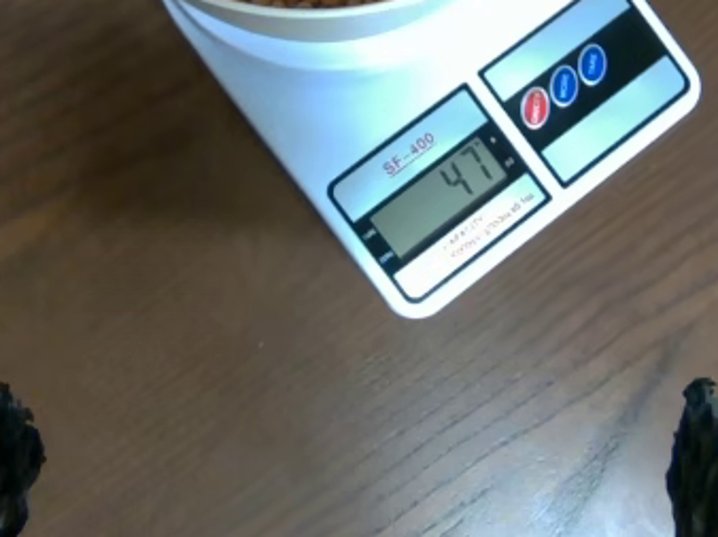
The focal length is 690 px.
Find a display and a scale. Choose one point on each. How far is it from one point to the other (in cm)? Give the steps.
Display: pixel (466, 179), depth ≈ 25.9 cm
Scale: pixel (466, 117), depth ≈ 26.0 cm
Offset across the image ≈ 2.3 cm
Depth offset = 26.0 − 25.9 = 0.1 cm
Distance = √(offset across the image² + depth offset²) = √(2.3² + 0.1²) = 2.3 cm
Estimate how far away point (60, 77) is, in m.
0.280
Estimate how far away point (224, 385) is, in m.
0.261
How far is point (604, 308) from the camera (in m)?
0.269
